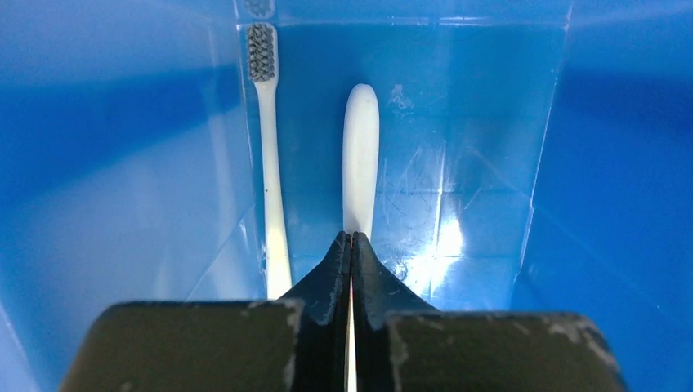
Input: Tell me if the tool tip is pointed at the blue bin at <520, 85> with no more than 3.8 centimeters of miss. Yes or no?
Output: No
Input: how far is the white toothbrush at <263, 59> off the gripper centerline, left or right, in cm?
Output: Left 3.3 centimeters
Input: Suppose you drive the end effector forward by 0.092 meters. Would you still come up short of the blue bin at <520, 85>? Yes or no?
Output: No
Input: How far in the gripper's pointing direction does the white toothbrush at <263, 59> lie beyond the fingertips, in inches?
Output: Roughly 1.6 inches
